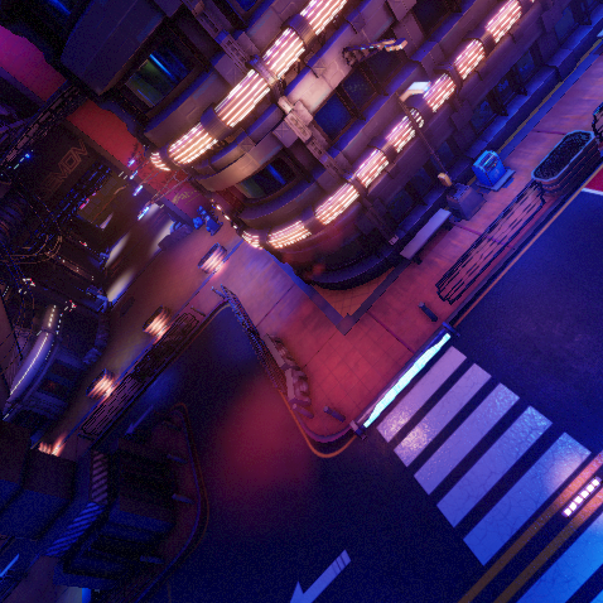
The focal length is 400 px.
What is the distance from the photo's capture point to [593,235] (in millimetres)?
12276

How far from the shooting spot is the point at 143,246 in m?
45.2

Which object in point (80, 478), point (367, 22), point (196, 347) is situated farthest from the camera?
point (196, 347)

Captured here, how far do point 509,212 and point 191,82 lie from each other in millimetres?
11027

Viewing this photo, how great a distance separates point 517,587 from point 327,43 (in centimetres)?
1550

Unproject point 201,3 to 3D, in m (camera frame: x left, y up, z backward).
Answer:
(2.65, 7.91, -10.46)

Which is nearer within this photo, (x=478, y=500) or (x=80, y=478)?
(x=478, y=500)

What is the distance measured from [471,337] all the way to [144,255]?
3759 centimetres

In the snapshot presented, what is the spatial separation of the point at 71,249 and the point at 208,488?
43.4 metres

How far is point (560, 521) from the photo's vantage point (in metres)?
9.37

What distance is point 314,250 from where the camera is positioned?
16.5 m

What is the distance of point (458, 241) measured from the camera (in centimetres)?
1551

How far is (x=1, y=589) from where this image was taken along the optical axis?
82.3 feet

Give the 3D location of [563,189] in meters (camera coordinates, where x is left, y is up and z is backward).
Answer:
(-8.93, 3.83, -13.36)

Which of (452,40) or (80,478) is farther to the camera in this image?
(80,478)

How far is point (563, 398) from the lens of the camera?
10599mm

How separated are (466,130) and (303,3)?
8316 mm

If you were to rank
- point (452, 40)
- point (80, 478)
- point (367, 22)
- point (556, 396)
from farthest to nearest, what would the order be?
point (80, 478) → point (452, 40) → point (367, 22) → point (556, 396)

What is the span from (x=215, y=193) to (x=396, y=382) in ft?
34.2

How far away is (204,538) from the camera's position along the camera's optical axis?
54.1 feet

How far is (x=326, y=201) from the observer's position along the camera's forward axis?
14.3m

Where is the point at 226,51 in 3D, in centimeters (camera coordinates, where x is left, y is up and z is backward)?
(210, 705, -1112)

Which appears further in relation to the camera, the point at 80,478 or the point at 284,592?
the point at 80,478
